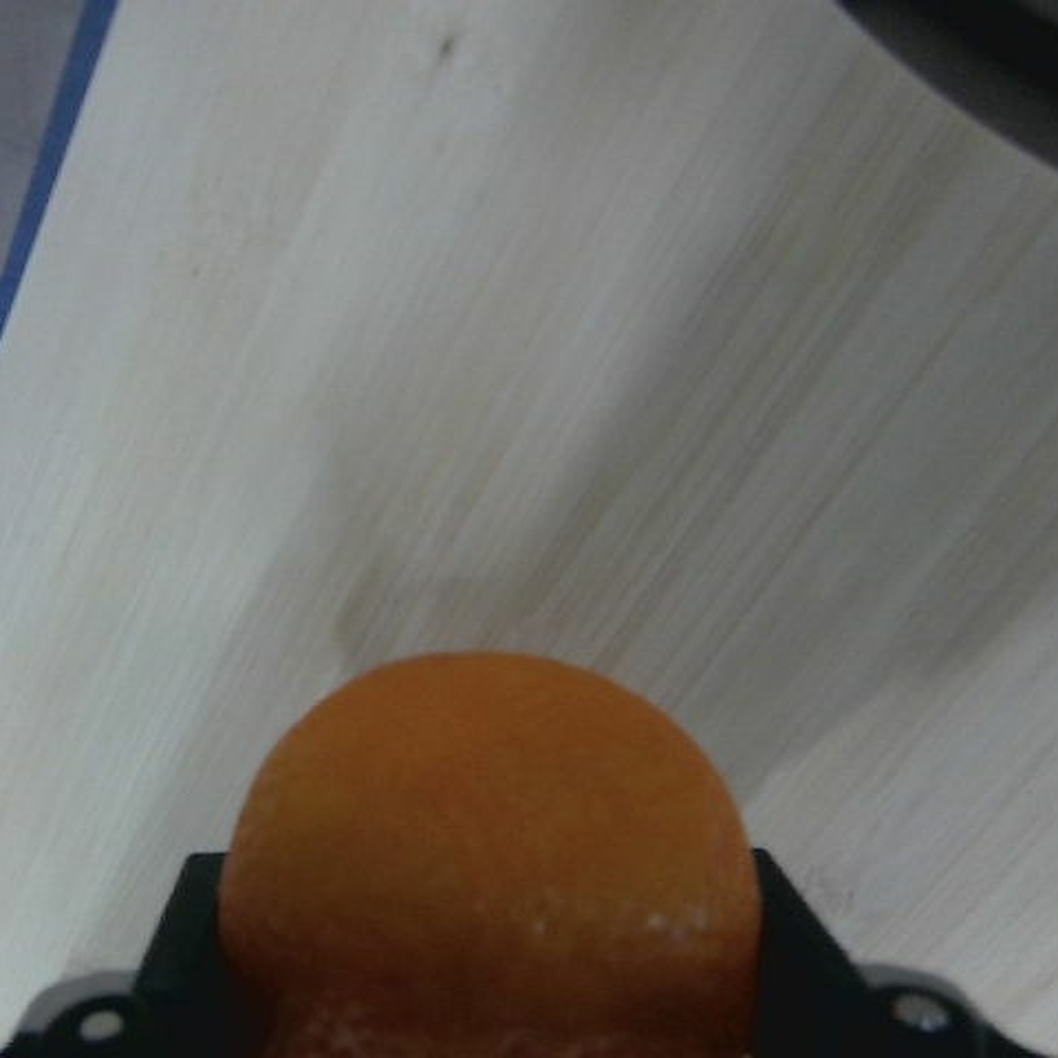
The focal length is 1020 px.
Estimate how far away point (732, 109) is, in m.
0.162
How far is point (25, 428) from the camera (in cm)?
19.2
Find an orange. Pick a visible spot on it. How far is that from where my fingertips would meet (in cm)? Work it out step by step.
Where the fingertips would meet: at (468, 898), depth ~ 16.0 cm
Orange: at (488, 858), depth ~ 11.3 cm
Ahead = object depth - fingertip depth = 11.3 - 16.0 = -4.7 cm
Right of the fingertips ~ -0.1 cm
Down from the fingertips ~ -2.2 cm
Straight-line distance = sqrt(ahead**2 + right**2 + down**2) = sqrt((-4.7)**2 + (-0.1)**2 + (-2.2)**2) = 5.2 cm
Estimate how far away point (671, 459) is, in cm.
18.3
